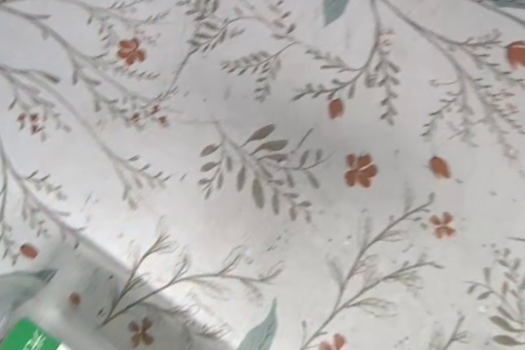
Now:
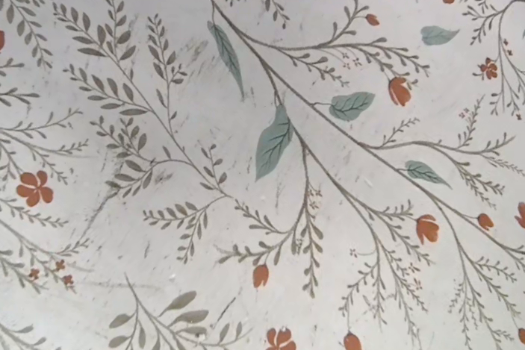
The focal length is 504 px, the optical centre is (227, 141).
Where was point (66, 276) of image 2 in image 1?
[162, 117]
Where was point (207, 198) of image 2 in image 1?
[278, 46]
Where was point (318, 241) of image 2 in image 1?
[394, 75]
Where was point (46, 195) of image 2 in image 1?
[140, 56]
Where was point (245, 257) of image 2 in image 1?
[319, 94]
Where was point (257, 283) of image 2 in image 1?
[333, 115]
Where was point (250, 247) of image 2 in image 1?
[323, 84]
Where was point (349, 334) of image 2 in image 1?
[434, 158]
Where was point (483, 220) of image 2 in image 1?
out of view
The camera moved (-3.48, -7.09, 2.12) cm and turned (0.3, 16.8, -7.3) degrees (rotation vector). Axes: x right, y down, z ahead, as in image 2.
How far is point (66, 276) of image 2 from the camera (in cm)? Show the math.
In image 1: (162, 117)
Lens distortion: small, but non-square pixels can throw off triangulation
Depth ≈ 20.9 cm
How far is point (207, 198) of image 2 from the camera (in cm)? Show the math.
In image 1: (278, 46)
Lens distortion: small, but non-square pixels can throw off triangulation
Depth ≈ 23.7 cm
